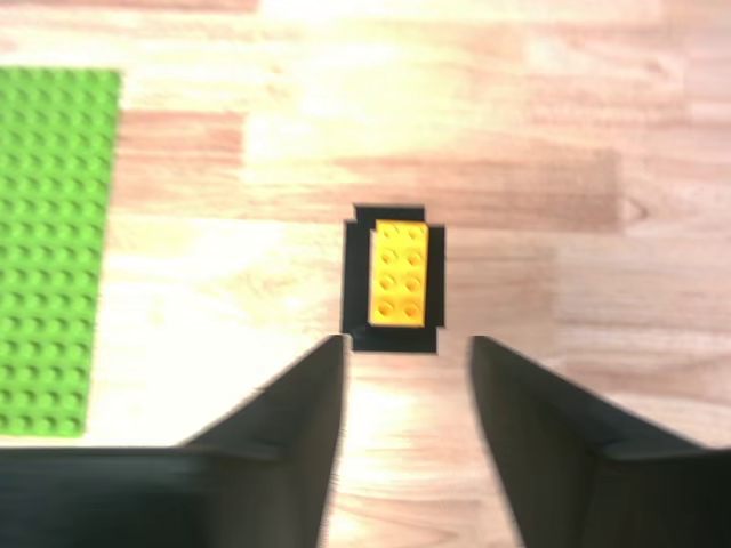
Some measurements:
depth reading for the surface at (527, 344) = 30.8 centimeters
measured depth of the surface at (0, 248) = 31.4 centimeters
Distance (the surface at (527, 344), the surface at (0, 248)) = 37.3 centimeters
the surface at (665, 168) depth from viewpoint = 31.9 centimeters
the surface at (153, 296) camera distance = 31.3 centimeters
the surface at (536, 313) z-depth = 31.0 centimeters
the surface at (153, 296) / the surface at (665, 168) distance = 37.3 centimeters
